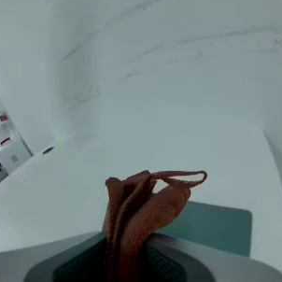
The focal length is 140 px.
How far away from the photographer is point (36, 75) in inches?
20.86

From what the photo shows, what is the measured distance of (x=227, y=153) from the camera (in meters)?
0.24

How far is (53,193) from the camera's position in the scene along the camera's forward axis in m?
0.28

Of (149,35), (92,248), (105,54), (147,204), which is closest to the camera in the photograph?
(92,248)

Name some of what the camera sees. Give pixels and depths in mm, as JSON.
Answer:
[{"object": "cloth", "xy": [139, 204], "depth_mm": 94}, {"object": "notebook", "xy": [220, 227], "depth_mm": 122}]

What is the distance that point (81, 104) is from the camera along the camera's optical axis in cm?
49.4

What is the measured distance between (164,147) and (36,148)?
115.1cm

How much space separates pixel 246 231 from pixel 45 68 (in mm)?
734

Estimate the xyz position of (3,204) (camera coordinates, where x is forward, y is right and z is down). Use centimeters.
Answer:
(30.1, -44.0, 18.7)

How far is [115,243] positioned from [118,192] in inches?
1.41

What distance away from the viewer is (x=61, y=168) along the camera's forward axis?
38.6 cm

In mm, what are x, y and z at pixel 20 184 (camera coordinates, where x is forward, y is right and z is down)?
(382, -425, 141)

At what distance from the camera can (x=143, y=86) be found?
14.19 inches

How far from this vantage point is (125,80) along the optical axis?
374 mm

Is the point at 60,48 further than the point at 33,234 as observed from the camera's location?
Yes

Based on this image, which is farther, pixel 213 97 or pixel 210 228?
pixel 213 97

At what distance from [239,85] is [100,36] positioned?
1.157 ft

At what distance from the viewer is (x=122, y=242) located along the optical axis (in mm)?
74
